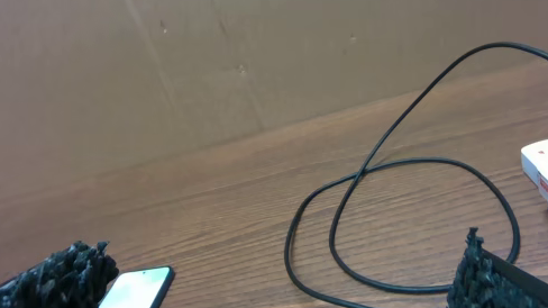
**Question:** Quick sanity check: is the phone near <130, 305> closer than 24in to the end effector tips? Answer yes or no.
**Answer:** Yes

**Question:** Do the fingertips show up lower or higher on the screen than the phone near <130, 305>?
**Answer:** Higher

